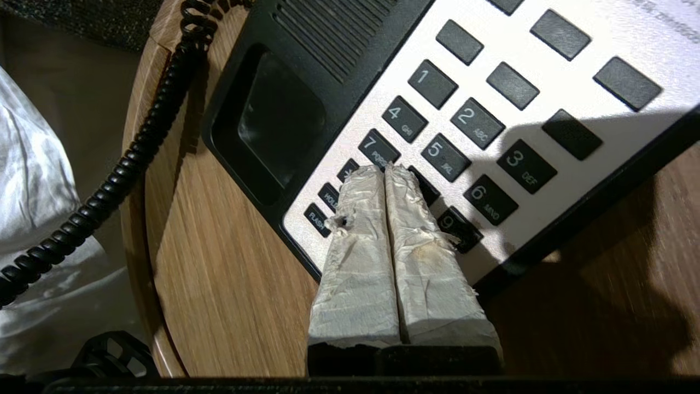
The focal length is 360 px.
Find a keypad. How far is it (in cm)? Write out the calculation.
Position in the image: (441, 154)
Endpoints: (429, 143), (461, 173)
Size in the image = sqrt((461 - 429)^2 + (173 - 143)^2) = 44 px
True size: about 1.5 cm
Distance from the camera = focal length * true size / size in the image = 360 * 1.5 / 44 = 12.3 cm
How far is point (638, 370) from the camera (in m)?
0.14
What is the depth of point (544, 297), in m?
0.15
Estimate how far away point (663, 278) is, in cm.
13.1
